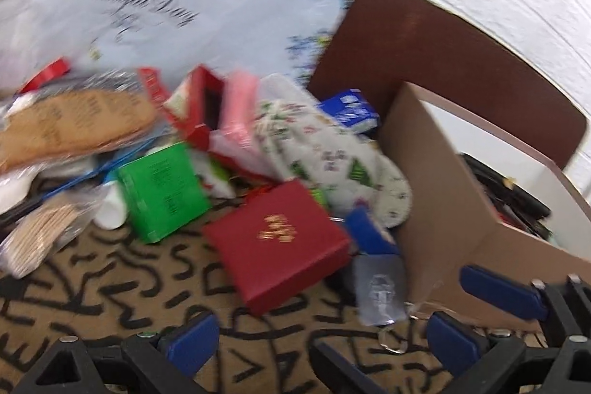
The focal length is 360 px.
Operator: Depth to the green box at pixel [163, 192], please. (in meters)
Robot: About 0.244m from the camera.
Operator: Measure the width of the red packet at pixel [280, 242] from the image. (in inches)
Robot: 3.1in
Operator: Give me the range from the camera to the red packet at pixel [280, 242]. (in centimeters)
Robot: It's 23.7cm away.
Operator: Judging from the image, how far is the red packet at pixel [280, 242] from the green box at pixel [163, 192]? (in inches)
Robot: Straight line: 3.8in.
